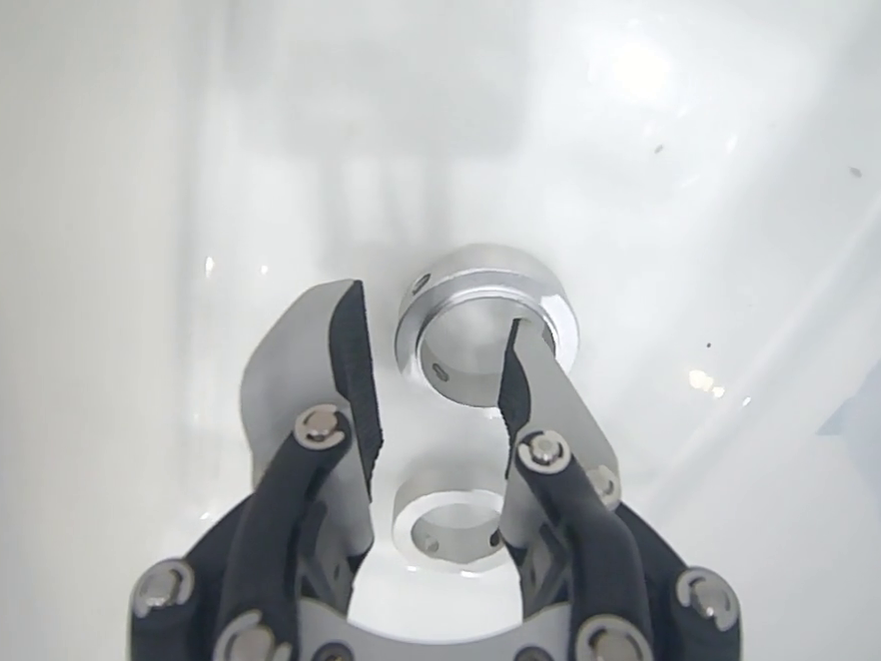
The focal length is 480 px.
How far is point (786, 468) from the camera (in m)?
0.171
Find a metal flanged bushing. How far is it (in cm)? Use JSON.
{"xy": [459, 311], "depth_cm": 12.9}
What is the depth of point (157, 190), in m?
0.118
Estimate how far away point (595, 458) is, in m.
0.093
